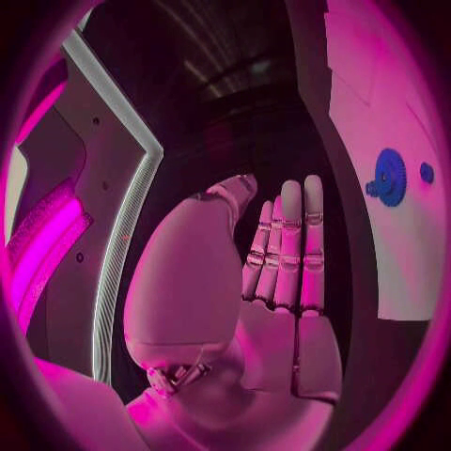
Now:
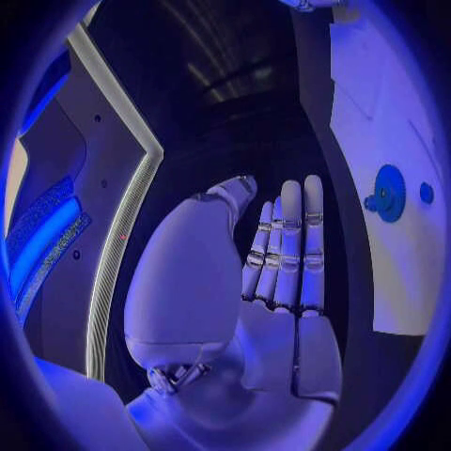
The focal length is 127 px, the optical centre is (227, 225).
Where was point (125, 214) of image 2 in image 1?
[127, 215]
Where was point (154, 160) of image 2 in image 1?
[154, 159]
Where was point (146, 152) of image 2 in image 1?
[146, 152]
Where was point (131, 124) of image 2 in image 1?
[130, 125]
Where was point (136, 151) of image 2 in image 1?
[136, 152]
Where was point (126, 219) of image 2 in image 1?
[128, 219]
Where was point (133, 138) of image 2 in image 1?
[133, 139]
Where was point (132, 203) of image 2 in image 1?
[134, 203]
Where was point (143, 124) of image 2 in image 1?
[142, 124]
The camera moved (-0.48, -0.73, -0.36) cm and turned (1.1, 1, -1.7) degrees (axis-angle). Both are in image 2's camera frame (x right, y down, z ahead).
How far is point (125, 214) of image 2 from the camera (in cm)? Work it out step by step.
In image 1: (127, 215)
Lens distortion: too large to triangulate
Depth ≈ 112.7 cm
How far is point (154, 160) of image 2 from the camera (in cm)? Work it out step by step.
In image 1: (154, 159)
Lens distortion: too large to triangulate
Depth ≈ 138.5 cm
